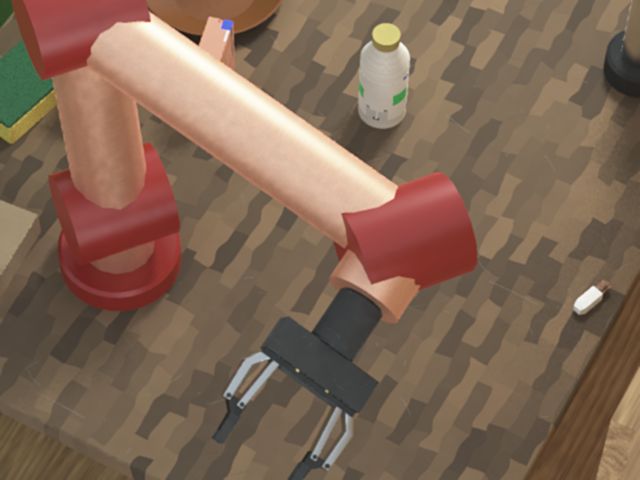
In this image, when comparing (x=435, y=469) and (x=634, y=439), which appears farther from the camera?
(x=435, y=469)

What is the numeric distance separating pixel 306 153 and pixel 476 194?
430 mm

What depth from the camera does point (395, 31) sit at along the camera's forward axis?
7.891ft

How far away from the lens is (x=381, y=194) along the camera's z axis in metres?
2.072

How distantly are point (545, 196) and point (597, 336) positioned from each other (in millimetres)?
184

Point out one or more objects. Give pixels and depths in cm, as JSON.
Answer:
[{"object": "bottle", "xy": [383, 78], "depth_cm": 242.5}, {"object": "plug", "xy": [591, 297], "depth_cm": 236.8}]

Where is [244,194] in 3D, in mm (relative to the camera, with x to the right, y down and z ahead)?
(-83, -50, 2450)

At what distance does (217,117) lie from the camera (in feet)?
6.779

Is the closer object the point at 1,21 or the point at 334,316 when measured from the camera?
the point at 334,316

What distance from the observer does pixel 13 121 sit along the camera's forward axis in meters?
2.456

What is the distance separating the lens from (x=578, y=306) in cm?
236.3

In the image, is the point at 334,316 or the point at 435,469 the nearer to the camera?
the point at 334,316

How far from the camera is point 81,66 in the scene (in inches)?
82.42

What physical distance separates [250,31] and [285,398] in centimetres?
48.5

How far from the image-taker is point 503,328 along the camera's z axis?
7.744 feet

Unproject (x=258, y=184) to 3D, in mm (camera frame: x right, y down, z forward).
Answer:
(-58, -52, 2092)

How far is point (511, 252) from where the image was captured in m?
2.413

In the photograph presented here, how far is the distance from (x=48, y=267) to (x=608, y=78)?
669mm
